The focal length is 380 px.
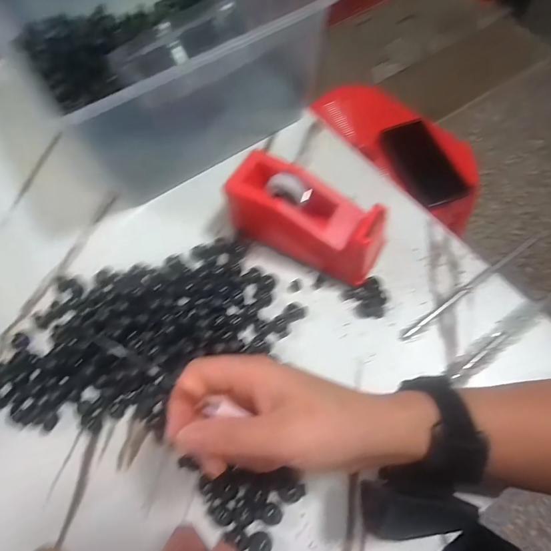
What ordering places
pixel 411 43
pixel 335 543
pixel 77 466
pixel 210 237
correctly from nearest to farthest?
pixel 335 543 → pixel 77 466 → pixel 210 237 → pixel 411 43

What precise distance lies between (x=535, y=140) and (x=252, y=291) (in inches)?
55.65

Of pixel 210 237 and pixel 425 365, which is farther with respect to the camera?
pixel 210 237

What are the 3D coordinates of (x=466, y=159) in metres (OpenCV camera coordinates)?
(0.294, -0.179, 0.591)

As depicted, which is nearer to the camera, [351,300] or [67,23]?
[351,300]

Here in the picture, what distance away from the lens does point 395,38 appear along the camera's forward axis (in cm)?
146.4

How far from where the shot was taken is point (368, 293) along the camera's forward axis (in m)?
0.36

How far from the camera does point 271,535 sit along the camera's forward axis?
28.4 cm

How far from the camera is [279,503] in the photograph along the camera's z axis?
0.29m

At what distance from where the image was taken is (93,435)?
1.066ft

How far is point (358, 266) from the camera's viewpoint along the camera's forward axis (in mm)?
352

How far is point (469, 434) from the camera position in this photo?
0.21 m

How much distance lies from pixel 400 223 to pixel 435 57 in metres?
1.38

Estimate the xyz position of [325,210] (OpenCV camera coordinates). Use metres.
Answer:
(0.046, -0.060, 0.355)

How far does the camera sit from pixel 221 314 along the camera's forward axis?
1.193 ft

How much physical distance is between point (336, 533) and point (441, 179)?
20.08 inches

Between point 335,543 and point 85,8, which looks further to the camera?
point 85,8

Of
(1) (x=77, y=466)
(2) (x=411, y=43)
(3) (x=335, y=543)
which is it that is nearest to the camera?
(3) (x=335, y=543)

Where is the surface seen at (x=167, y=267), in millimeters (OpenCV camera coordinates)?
(-110, -8, 390)

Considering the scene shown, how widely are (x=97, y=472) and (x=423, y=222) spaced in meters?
0.38

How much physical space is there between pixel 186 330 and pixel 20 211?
0.27 metres

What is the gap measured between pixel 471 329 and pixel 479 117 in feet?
4.43

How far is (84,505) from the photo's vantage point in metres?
0.30
